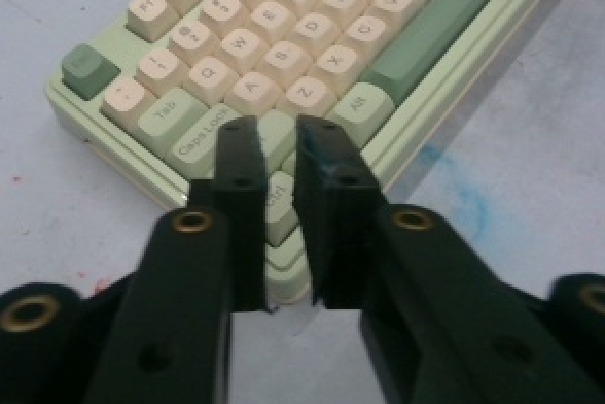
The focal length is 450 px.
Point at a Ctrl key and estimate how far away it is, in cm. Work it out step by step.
Position in the image: (91, 71)
Endpoints: (68, 87), (99, 56)
Size in the image = sqrt((99 - 68)^2 + (87 - 56)^2) = 44 px
Actual size: about 1.8 cm
Depth = focal length * actual size / size in the image = 450 * 1.8 / 44 = 18.4 cm
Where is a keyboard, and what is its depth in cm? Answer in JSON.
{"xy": [344, 29], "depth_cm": 18.3}
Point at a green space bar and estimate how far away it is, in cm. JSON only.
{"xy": [402, 64], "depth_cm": 16.6}
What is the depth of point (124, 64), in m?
0.193
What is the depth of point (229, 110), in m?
0.168
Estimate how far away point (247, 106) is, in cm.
16.9
